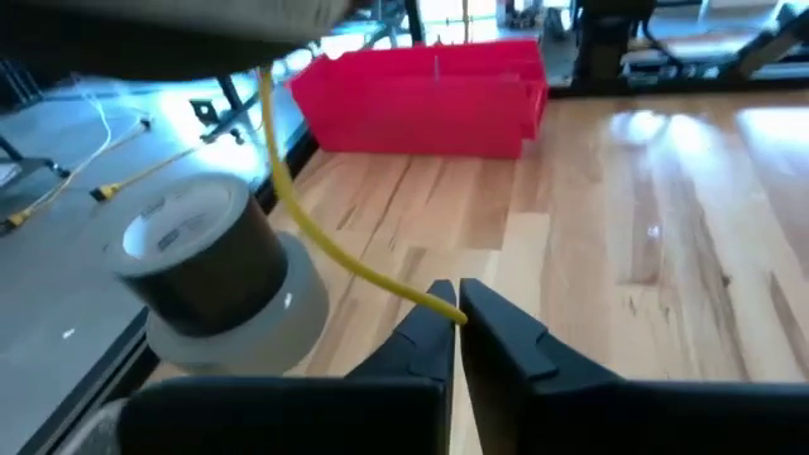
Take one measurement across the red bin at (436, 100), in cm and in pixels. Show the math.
Actual span ≈ 13.3 cm
Edges: (419, 47), (419, 153)
Apparent span = 153 - 47 = 106 px
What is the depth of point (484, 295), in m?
0.091
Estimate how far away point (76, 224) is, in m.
2.194
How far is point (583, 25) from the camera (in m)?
0.484
